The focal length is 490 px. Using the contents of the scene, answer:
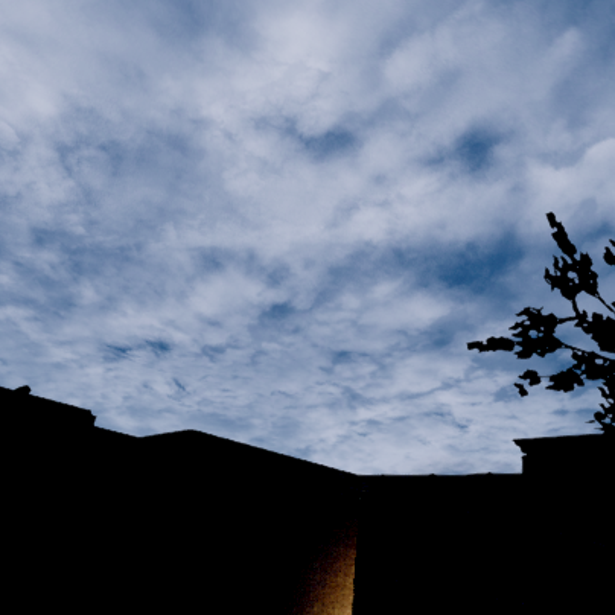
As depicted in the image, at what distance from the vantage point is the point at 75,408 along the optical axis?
3399 cm

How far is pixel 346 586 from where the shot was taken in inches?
820

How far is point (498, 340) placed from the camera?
4.58 meters

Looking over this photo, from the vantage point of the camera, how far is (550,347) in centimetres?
428

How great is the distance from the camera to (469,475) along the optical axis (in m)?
37.5

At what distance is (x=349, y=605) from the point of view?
67.8ft
